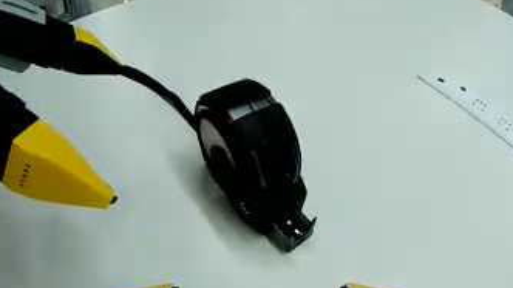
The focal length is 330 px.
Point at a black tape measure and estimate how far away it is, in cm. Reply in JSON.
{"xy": [249, 143], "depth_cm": 18.6}
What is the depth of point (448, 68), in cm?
40.4
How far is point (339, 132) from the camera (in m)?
0.301
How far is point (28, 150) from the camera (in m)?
0.097
